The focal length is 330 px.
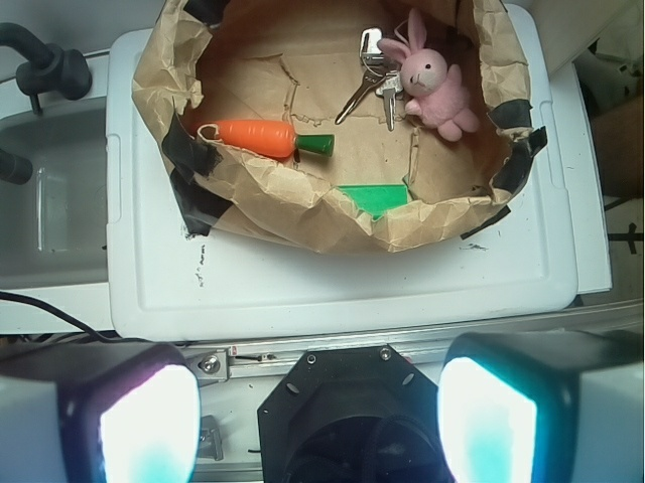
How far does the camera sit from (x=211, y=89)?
0.295 meters

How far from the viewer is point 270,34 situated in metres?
0.294

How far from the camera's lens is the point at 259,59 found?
297 mm

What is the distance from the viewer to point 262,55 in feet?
0.971

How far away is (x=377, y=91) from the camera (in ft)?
0.952

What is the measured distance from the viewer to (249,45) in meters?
0.294

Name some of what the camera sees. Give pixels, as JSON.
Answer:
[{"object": "carrot", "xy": [260, 137]}]

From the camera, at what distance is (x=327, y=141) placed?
26.8 centimetres
